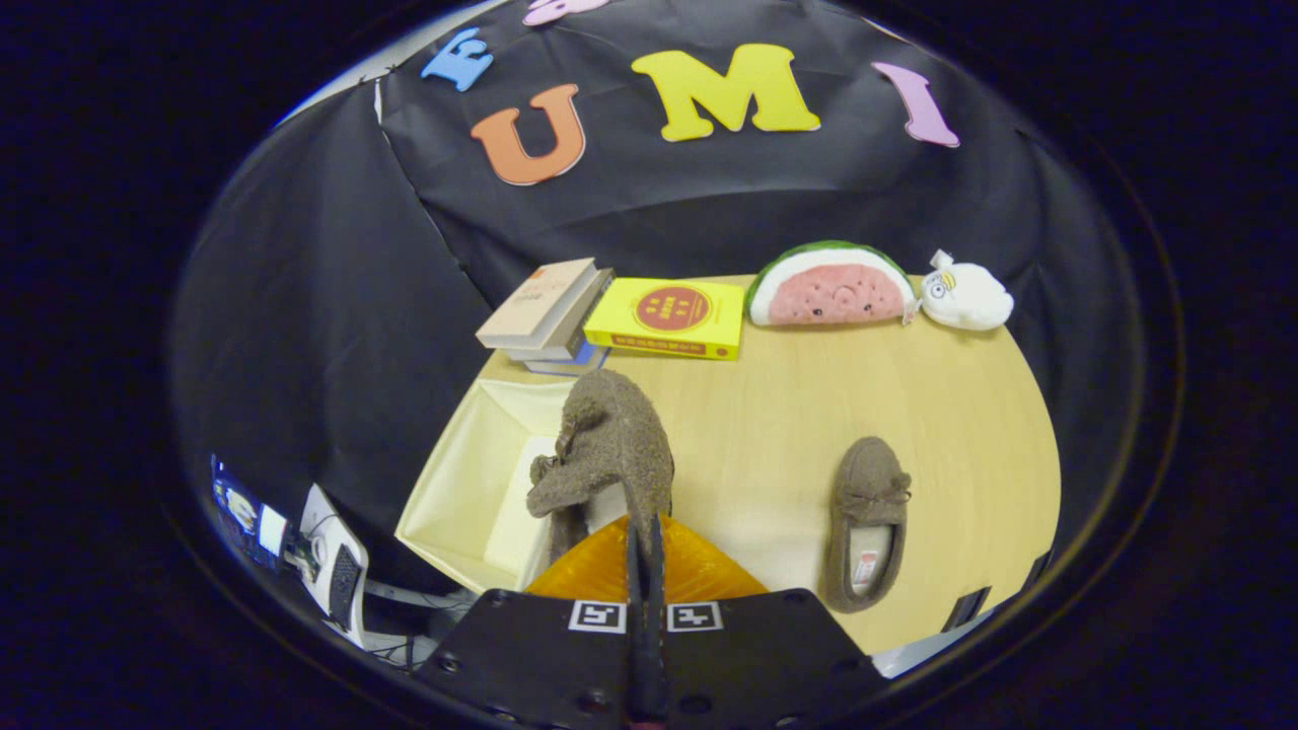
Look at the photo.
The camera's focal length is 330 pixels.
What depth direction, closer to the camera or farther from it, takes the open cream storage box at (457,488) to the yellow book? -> farther
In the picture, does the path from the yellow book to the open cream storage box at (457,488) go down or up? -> down
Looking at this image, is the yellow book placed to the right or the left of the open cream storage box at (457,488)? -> right
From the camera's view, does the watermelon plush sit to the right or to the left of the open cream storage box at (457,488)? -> right
